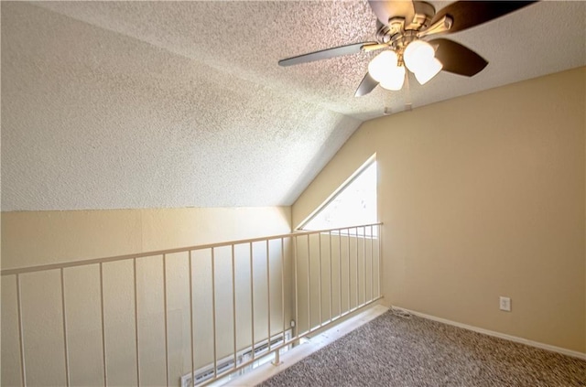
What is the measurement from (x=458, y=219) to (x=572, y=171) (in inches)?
33.1

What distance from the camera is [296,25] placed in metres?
1.50

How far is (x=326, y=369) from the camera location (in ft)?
6.33

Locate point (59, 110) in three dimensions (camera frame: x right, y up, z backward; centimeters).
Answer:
(-148, 53, -178)

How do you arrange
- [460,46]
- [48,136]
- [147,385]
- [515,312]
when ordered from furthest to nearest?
1. [147,385]
2. [515,312]
3. [48,136]
4. [460,46]

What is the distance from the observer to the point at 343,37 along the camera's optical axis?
1625 mm

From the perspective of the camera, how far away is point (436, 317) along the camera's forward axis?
2.68 m

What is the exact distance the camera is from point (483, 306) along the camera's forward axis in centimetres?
242

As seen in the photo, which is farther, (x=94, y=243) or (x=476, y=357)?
(x=94, y=243)

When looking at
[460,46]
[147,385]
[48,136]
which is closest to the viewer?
[460,46]

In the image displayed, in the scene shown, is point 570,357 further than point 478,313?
No

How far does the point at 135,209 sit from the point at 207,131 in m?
1.13

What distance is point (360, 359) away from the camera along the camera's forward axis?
204 centimetres

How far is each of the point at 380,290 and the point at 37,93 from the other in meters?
3.30

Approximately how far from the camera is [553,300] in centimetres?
211

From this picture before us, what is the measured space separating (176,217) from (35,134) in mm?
1473

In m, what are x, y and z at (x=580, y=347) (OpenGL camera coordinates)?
(2.07, -1.11, -2.01)

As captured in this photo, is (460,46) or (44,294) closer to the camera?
(460,46)

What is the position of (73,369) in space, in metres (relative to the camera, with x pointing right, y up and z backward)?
(-1.93, -1.55, -2.46)

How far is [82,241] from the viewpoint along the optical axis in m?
2.50

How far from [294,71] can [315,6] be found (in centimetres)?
69

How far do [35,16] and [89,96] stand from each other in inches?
19.3

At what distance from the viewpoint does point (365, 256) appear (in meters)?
3.11
